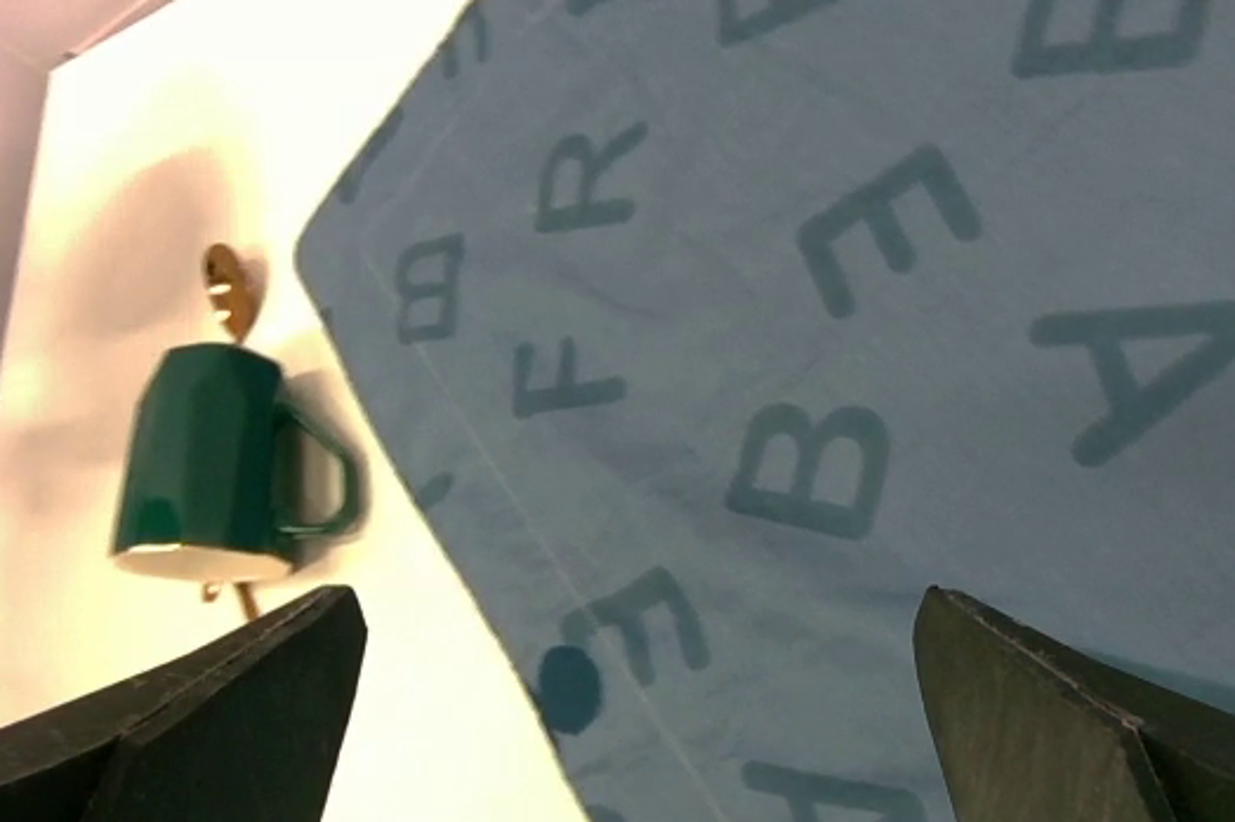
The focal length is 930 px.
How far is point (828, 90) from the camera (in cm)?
34.6
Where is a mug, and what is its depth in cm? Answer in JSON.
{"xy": [213, 465], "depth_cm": 43.9}
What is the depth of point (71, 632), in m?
0.605
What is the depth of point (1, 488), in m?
0.706
